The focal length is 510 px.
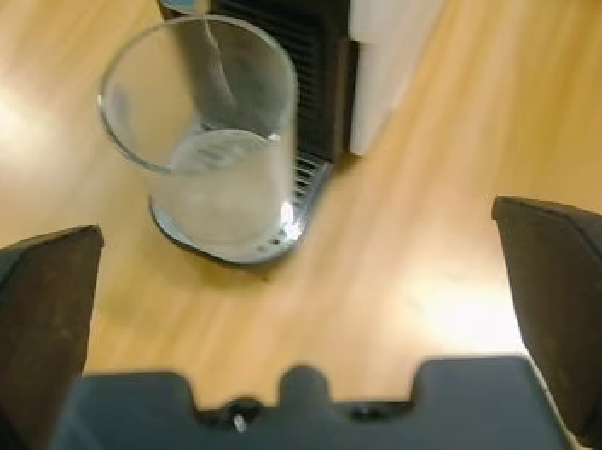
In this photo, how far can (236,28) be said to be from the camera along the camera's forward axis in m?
0.204

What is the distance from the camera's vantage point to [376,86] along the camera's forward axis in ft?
0.810

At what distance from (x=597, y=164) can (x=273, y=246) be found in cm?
19.6

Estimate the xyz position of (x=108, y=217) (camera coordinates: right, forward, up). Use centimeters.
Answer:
(-11.1, 28.9, 0.4)

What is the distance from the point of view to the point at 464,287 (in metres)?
0.268

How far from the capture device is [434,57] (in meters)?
0.336

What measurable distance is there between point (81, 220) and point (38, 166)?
0.159ft

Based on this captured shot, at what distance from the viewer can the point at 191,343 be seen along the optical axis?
0.257 m

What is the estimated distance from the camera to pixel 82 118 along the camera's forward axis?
1.048 ft

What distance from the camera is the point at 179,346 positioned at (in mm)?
256

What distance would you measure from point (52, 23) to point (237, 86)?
19.7 cm

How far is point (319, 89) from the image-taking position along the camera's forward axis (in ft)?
0.750

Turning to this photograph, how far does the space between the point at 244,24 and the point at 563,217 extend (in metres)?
0.149

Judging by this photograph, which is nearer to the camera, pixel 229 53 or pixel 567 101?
pixel 229 53

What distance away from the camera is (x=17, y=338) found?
85 millimetres

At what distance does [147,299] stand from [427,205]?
0.536 ft

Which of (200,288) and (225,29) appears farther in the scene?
(200,288)

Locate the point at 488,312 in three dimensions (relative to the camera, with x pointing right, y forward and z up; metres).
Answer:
(0.097, 0.262, -0.046)

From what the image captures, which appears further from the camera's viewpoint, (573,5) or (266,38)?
(573,5)

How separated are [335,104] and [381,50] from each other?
30 millimetres

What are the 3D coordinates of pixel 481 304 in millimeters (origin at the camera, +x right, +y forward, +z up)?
(94, 264, -42)

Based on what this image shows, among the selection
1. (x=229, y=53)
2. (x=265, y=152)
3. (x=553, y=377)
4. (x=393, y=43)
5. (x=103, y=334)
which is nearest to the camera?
(x=553, y=377)

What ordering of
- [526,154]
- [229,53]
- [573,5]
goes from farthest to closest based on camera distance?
[573,5] → [526,154] → [229,53]
